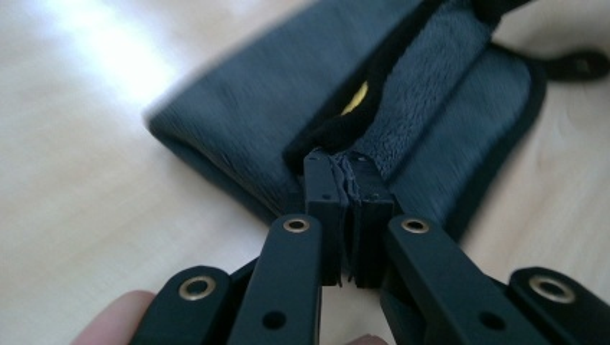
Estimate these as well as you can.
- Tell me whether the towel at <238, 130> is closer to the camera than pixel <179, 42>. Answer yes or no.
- Yes
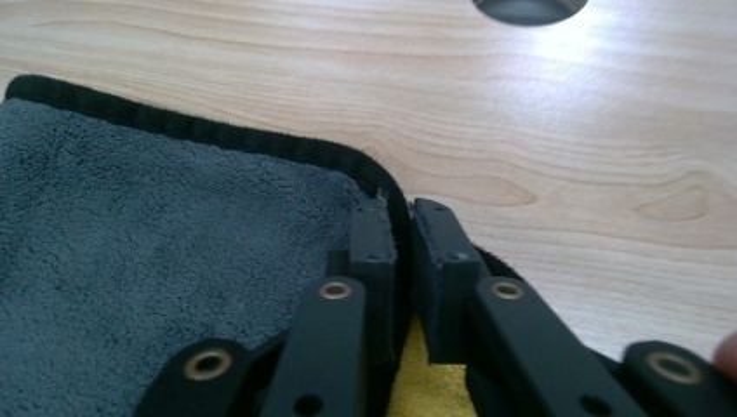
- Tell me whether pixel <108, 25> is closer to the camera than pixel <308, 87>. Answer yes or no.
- No
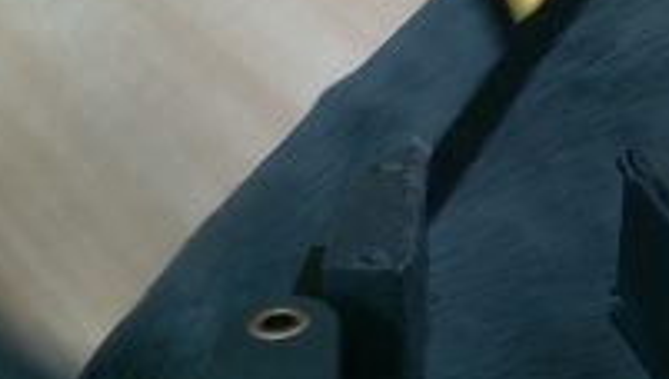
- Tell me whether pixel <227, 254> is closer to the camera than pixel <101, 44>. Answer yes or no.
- Yes
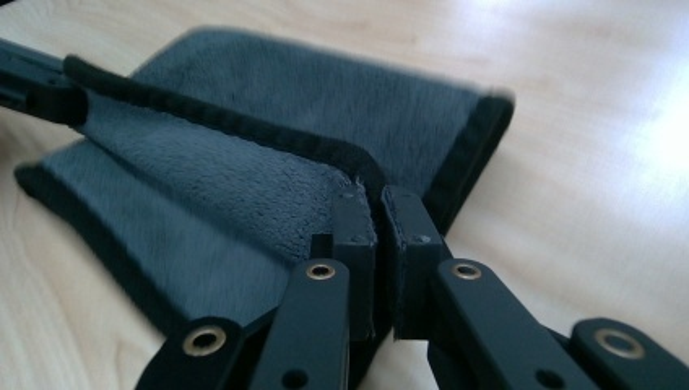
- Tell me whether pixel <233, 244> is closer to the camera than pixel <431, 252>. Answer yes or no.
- No
